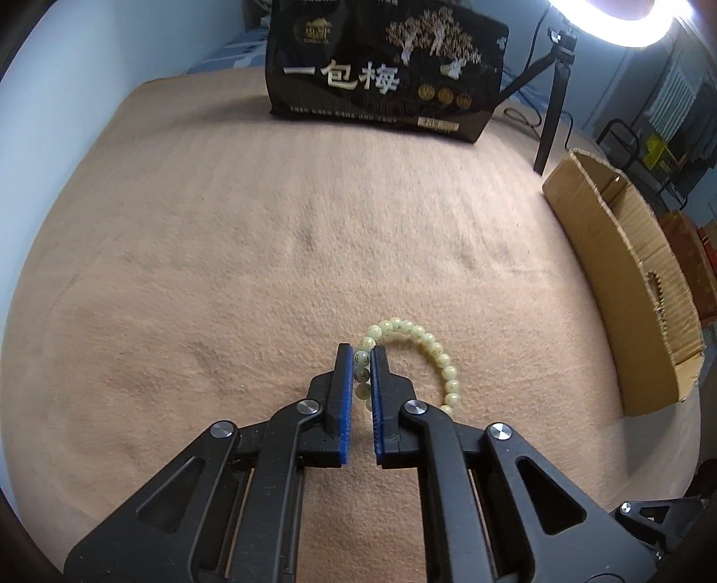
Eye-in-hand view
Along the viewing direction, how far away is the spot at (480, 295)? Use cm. Somewhere near 16.9 centimeters.
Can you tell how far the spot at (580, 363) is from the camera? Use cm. The depth is 15.3 centimeters.
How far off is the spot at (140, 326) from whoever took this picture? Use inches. I'd estimate 5.0 inches.
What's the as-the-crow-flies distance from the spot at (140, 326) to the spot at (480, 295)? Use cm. They're about 21.7 centimeters apart.
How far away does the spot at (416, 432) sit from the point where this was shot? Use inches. The spot at (416, 432) sits about 2.7 inches away.
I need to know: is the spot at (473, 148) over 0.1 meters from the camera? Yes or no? Yes
